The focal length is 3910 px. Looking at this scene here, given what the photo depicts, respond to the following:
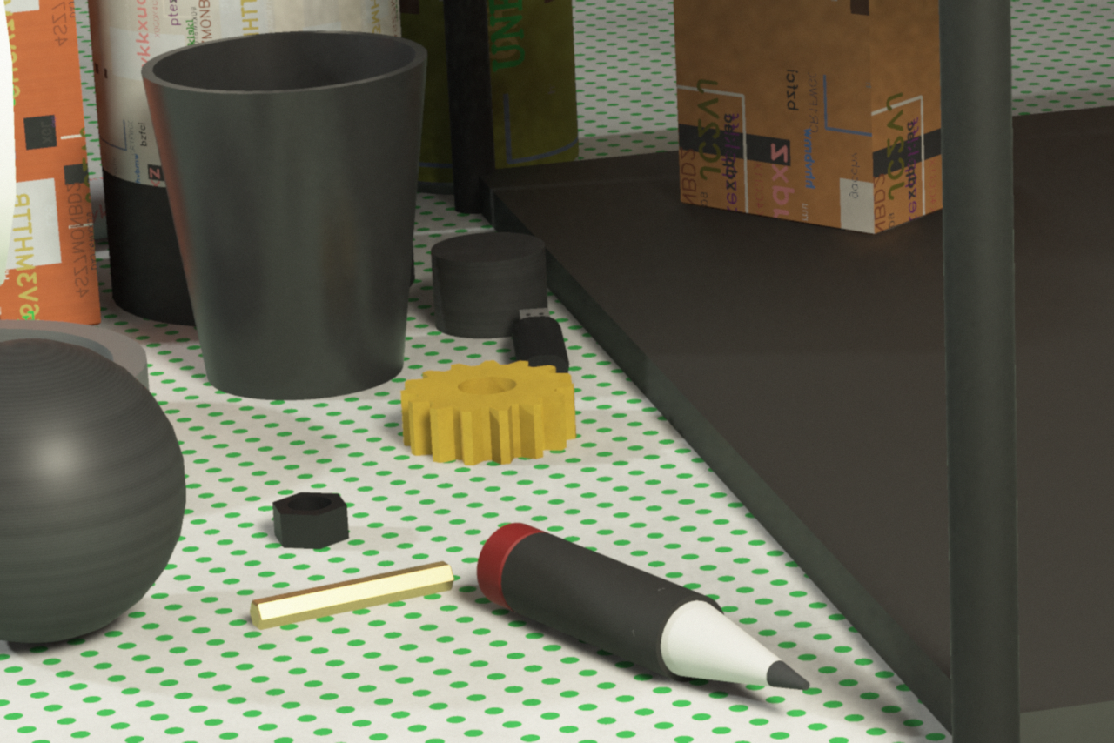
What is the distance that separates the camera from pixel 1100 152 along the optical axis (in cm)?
119.1

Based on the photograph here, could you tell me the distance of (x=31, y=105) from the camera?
3.542ft

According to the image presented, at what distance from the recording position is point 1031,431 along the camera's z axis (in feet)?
3.061

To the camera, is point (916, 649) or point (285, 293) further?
point (285, 293)

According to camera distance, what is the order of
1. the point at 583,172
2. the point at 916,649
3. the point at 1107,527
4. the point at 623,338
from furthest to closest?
the point at 583,172 → the point at 623,338 → the point at 1107,527 → the point at 916,649

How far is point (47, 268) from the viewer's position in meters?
1.093

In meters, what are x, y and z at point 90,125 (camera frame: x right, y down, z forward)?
(-0.160, -0.084, 1.342)

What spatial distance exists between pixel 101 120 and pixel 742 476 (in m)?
0.267

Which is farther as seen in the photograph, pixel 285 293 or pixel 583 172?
pixel 583 172

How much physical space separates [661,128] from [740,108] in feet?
0.558

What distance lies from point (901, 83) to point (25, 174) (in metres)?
0.248

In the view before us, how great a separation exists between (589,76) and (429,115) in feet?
0.563

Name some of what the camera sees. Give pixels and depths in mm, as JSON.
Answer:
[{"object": "cup", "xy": [293, 204], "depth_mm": 1002}, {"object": "cylinder", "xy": [486, 283], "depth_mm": 1067}]

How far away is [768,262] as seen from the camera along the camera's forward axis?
1.089 meters

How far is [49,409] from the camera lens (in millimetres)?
830

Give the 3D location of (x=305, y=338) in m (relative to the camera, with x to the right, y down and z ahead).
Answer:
(-0.065, -0.009, 1.018)

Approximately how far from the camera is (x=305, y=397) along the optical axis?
1.025 meters

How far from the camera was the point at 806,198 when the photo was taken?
112.2 cm
